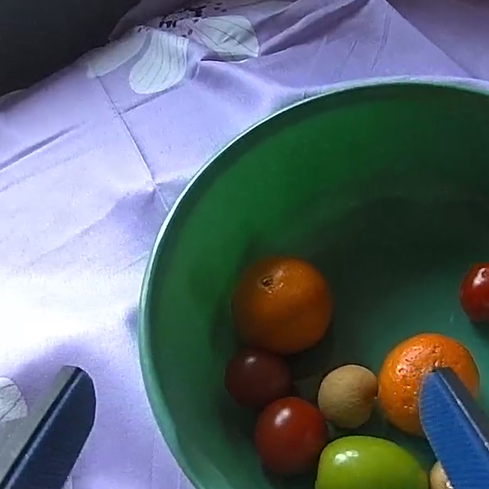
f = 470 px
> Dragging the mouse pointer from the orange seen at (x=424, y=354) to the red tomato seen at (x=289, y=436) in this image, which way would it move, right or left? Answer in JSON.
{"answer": "left"}
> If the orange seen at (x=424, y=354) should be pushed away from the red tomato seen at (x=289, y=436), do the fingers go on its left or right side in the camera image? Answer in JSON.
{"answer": "left"}
